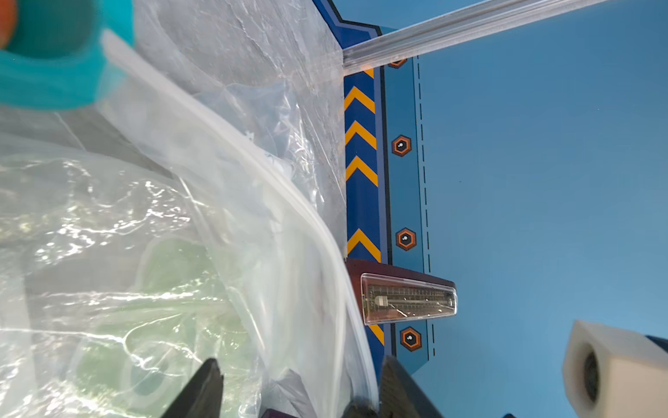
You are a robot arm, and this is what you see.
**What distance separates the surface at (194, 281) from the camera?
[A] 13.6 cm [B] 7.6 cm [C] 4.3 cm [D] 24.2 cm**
[D] 24.2 cm

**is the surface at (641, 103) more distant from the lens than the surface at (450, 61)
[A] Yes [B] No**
[B] No

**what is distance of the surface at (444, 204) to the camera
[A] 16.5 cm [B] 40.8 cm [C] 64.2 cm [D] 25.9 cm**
[C] 64.2 cm

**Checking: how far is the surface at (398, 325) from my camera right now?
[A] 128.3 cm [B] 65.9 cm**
[B] 65.9 cm

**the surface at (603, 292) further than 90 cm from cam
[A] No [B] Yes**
[A] No

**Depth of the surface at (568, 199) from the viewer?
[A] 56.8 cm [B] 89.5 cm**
[A] 56.8 cm

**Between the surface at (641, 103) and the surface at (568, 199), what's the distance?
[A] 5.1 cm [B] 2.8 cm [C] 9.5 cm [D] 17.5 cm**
[D] 17.5 cm

